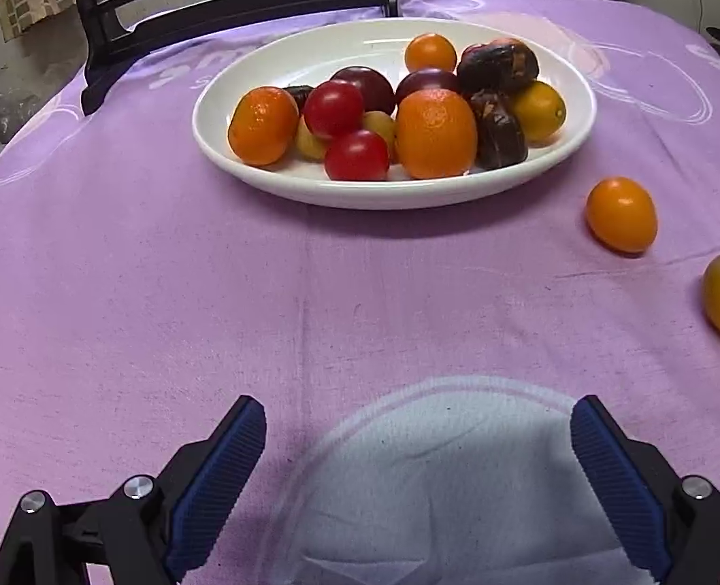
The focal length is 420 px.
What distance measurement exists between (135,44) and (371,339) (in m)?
0.468

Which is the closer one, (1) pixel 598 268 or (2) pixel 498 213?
(1) pixel 598 268

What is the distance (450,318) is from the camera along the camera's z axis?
6.45 inches

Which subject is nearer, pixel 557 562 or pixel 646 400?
pixel 557 562

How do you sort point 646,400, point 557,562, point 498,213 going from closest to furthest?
point 557,562 → point 646,400 → point 498,213

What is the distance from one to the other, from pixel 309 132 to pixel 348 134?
31 millimetres

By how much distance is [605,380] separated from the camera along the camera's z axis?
0.138m

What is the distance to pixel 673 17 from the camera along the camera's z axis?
74.4 centimetres

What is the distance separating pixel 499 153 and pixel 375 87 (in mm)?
80

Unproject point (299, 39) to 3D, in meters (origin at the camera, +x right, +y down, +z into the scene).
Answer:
(-0.057, -0.210, 0.302)

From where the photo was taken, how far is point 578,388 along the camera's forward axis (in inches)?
5.46

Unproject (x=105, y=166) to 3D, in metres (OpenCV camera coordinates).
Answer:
(-0.197, -0.093, 0.268)

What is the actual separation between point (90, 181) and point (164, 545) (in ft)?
0.945

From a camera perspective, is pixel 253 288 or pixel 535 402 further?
pixel 253 288

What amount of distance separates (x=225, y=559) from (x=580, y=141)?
23.3 centimetres

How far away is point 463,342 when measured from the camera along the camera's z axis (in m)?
0.157

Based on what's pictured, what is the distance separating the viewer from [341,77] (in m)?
0.212

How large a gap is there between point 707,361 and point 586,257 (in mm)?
77

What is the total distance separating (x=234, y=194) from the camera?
225 millimetres

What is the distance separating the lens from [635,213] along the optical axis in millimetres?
158

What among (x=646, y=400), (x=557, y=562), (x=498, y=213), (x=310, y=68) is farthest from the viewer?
(x=310, y=68)

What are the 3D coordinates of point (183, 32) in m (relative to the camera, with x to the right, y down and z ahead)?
(-0.210, -0.287, 0.376)

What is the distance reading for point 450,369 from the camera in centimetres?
15.1
